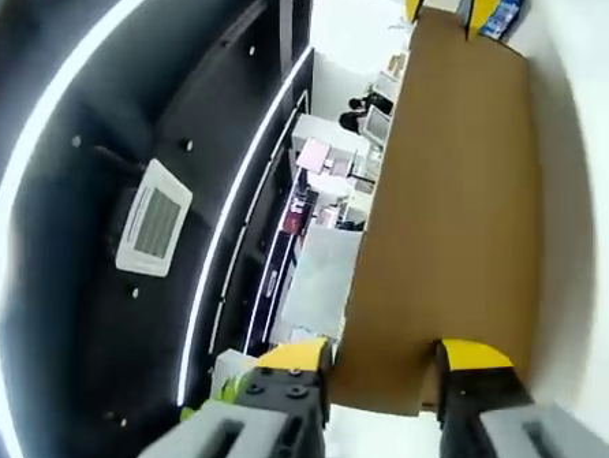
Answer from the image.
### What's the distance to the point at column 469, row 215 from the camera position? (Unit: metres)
0.127 m

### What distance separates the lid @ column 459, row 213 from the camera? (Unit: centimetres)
12.7 cm

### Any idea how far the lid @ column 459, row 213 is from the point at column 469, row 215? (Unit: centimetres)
0.6 cm

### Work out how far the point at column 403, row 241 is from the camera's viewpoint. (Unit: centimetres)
12.3 cm

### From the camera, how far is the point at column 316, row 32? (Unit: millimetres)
4508 mm

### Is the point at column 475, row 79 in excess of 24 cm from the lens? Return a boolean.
False

